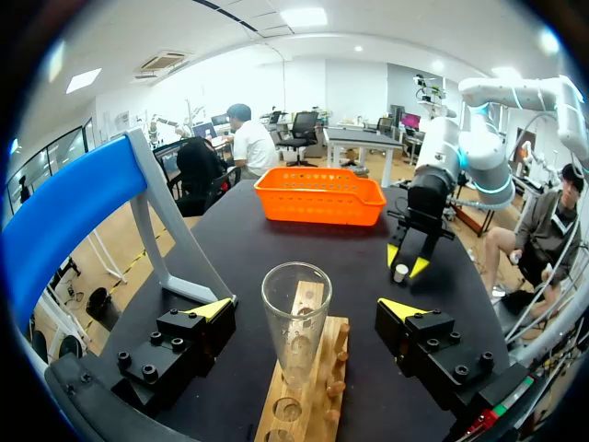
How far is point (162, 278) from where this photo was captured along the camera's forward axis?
27.5cm

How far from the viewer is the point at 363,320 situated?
0.820ft

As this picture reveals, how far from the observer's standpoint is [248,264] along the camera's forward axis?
34.9 centimetres

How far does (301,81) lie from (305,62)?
0.583 metres

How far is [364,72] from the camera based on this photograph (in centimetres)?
352.6

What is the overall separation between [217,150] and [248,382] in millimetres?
2011

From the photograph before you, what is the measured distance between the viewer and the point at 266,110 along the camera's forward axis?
438.6 centimetres

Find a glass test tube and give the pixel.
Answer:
(294, 322)

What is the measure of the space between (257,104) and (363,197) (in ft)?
17.071

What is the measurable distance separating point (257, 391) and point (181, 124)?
287.4 centimetres

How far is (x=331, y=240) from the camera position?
1.322 feet

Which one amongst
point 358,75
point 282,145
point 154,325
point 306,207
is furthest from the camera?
point 358,75

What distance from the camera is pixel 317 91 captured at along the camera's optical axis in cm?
397.6

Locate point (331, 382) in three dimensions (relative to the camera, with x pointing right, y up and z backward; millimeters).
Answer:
(30, -165, -163)

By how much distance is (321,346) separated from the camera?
210 mm

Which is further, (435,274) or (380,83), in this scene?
(380,83)

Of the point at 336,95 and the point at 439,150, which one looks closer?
the point at 439,150

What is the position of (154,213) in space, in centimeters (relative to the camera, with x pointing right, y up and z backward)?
(-212.7, 24.4, -217.3)
